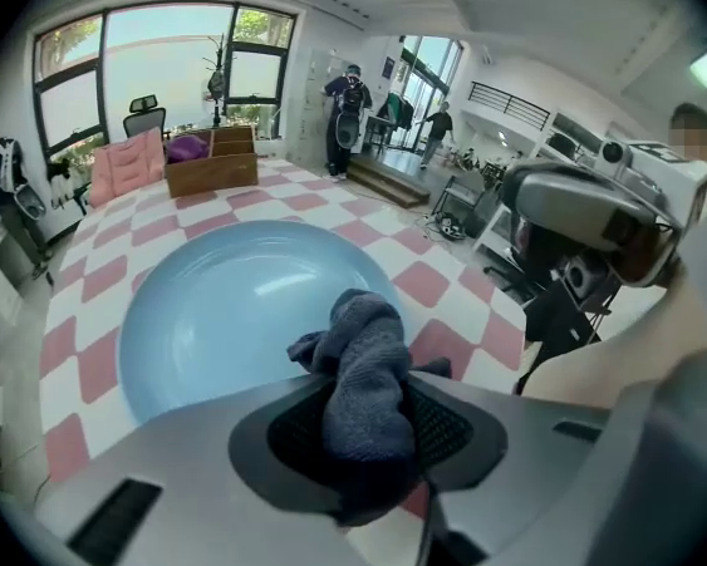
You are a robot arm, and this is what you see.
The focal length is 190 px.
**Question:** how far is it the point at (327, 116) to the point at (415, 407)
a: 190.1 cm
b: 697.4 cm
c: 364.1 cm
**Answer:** c: 364.1 cm

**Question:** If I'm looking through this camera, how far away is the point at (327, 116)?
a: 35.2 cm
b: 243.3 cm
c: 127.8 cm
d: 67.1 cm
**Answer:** b: 243.3 cm

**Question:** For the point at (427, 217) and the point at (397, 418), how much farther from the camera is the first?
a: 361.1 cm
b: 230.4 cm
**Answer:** b: 230.4 cm

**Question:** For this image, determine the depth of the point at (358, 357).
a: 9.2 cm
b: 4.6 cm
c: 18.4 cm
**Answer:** a: 9.2 cm

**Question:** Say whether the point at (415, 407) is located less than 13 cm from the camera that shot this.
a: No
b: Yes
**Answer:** b: Yes

